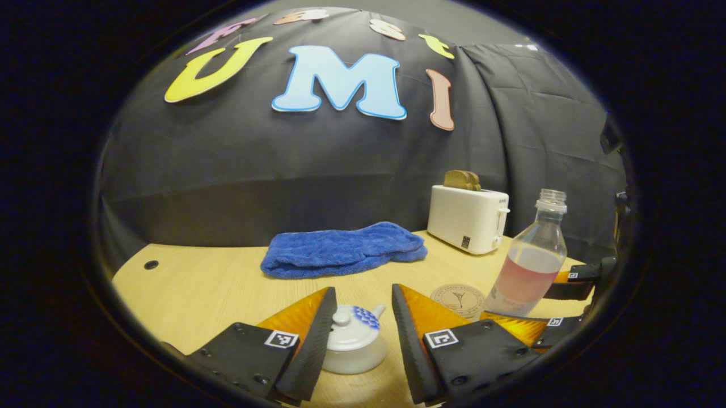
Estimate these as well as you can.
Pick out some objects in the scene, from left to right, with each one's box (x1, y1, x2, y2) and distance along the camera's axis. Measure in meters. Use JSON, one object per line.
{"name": "blue towel", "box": [261, 222, 427, 279], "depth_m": 0.351}
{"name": "colorful letter cutout", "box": [426, 69, 454, 131], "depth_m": 0.535}
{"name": "white toaster", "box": [427, 185, 510, 254], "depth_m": 0.368}
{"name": "round wooden coaster", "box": [430, 284, 484, 322], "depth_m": 0.211}

